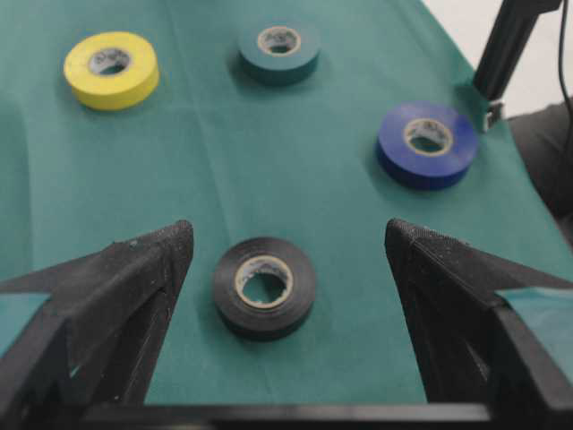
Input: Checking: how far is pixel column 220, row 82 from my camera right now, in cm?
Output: 49.7 cm, roughly.
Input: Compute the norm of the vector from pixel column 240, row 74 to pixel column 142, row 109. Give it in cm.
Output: roughly 9.1 cm
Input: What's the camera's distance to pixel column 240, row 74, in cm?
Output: About 50.2 cm from the camera.
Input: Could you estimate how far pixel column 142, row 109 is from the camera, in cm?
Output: I'd say 47.7 cm.
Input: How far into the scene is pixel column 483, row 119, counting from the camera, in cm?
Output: Looks like 46.2 cm.
